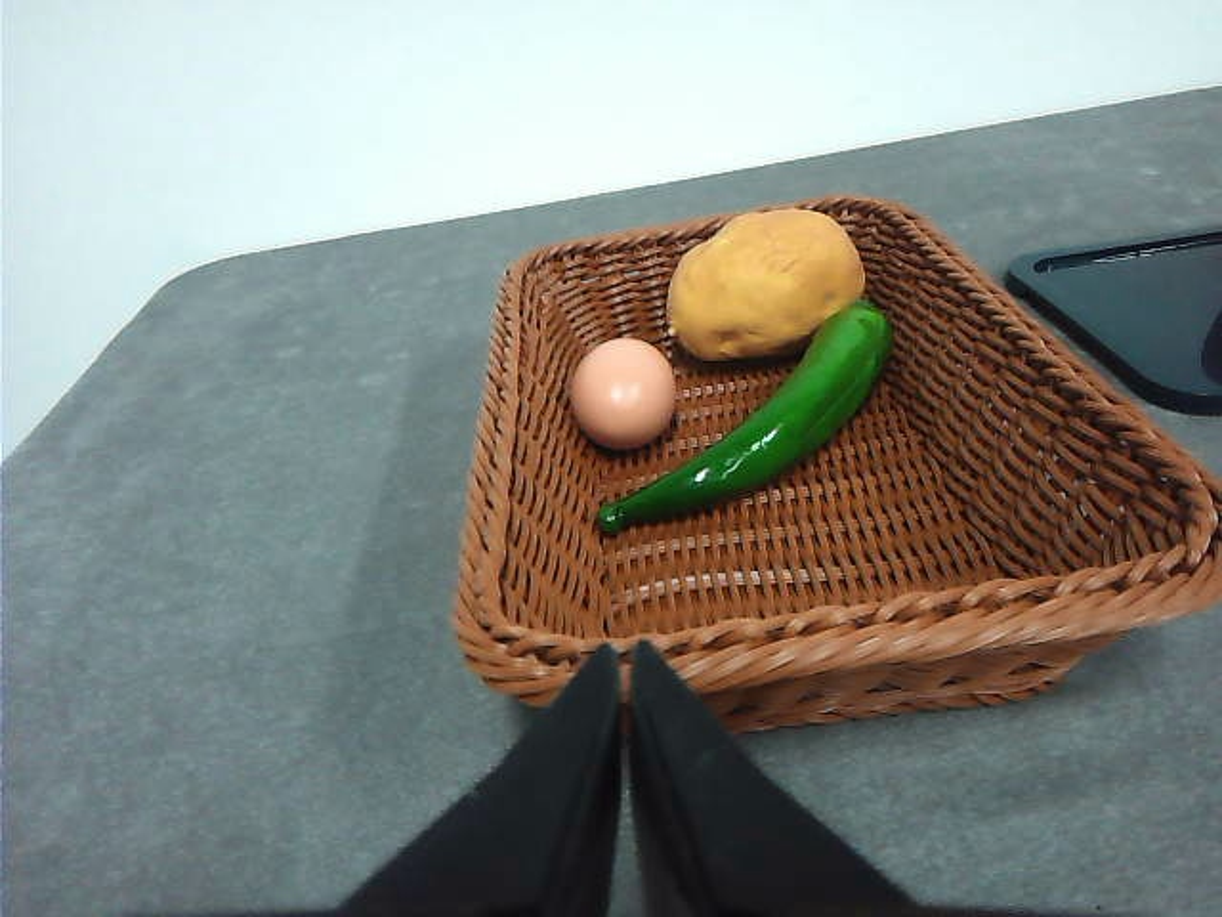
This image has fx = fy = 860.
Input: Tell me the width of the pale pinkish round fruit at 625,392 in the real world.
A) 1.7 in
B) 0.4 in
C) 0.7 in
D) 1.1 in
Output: A
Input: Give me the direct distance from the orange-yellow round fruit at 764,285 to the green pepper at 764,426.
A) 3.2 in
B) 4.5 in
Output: A
